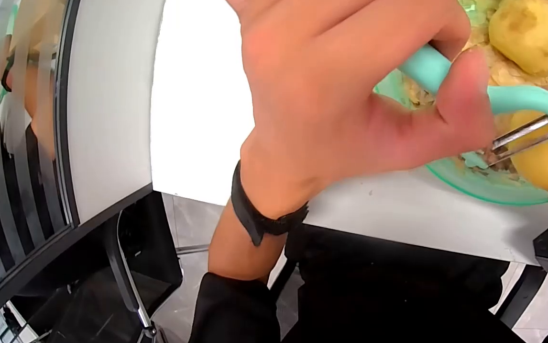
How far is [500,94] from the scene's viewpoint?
8.4 centimetres

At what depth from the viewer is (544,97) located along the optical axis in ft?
0.24

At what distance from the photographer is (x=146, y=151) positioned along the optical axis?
356 millimetres

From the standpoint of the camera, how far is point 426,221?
265 mm

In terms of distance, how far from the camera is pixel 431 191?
252mm

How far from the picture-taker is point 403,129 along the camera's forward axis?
4.14 inches

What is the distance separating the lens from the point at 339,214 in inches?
11.78

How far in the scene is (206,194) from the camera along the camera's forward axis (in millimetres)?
350

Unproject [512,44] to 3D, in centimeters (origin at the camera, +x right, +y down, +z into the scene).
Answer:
(16.1, -10.4, 14.7)

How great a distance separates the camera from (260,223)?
203 millimetres
